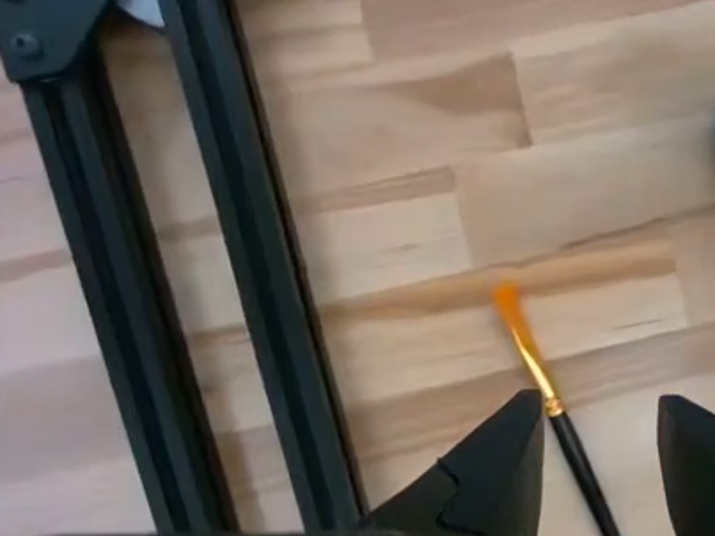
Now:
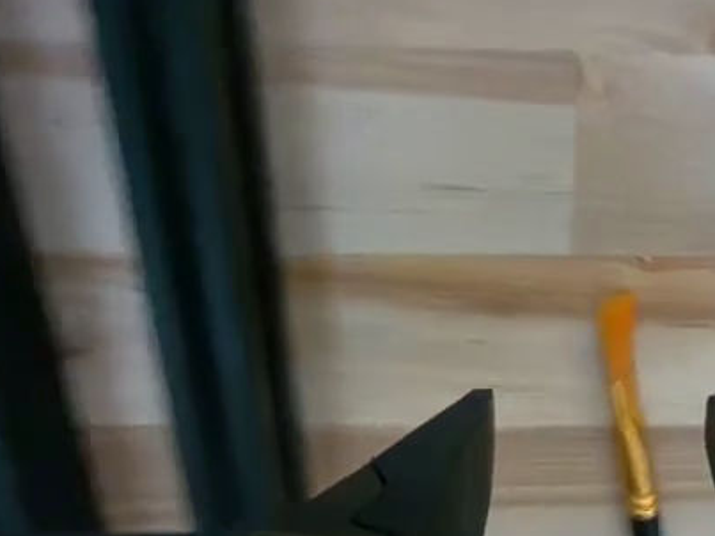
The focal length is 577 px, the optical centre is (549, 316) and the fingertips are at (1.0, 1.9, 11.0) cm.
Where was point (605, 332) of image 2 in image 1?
[502, 309]
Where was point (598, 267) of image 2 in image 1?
[491, 272]
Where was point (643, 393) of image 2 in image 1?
[536, 341]
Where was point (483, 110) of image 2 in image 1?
[409, 204]
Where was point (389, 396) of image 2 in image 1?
[391, 376]
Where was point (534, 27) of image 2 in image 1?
[425, 158]
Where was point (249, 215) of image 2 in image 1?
[299, 283]
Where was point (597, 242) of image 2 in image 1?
[486, 258]
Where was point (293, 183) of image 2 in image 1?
[319, 265]
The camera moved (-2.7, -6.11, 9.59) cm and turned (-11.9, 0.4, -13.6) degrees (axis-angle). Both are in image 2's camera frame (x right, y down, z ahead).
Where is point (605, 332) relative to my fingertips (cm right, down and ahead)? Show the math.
Same point in image 1: (502, 309)
Lens distortion: small
Corrected for the turn = (502, 309) rotated by (11.9, -0.4, 13.6) degrees = (514, 176)
Shift in y = 176 - 332 = -156 px
Pixels from centre = 176 - 316 = -140 px
Depth = (focal length * move down - pixels from centre * move ahead) / shift = (577 * (-6.11) - (-140) * 9.59) / (-156) = (-3525.47 - (-1342.6)) / (-156) = -2182.87 / (-156) = 14.0 cm
Right of the camera = (x - centre x) * depth / focal length = (605 - 549) * 14.0 / 577 = 1.4 cm
Down from the camera = (y - centre y) * depth / focal length = (332 - 316) * 14.0 / 577 = 0.4 cm
From the fingertips = (right, down, depth) - fingertips = (1.4, 0.4, 14.0) - (1.0, 1.9, 11.0) = (0.4, -1.5, 3.0) cm
If I closed now, would that point be between the fingertips? no
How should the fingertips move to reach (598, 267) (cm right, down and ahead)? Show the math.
Same point in image 1: (491, 272)
Lens distortion: small
Corrected for the turn = (491, 272) rotated by (11.9, -0.4, 13.6) degrees = (512, 135)
Shift in y = 135 - 267 = -132 px
Pixels from centre = 135 - 316 = -181 px
Depth = (focal length * move down - pixels from centre * move ahead) / shift = (577 * (-6.11) - (-181) * 9.59) / (-132) = (-3525.47 - (-1735.79)) / (-132) = -1789.68 / (-132) = 13.6 cm
Right of the camera = (x - centre x) * depth / focal length = (598 - 549) * 13.6 / 577 = 1.2 cm
Down from the camera = (y - centre y) * depth / focal length = (267 - 316) * 13.6 / 577 = -1.2 cm
From the fingertips = (right, down, depth) - fingertips = (1.2, -1.2, 13.6) - (1.0, 1.9, 11.0) = (0.2, -3.1, 2.6) cm
If I closed now, would that point be between the fingertips? no
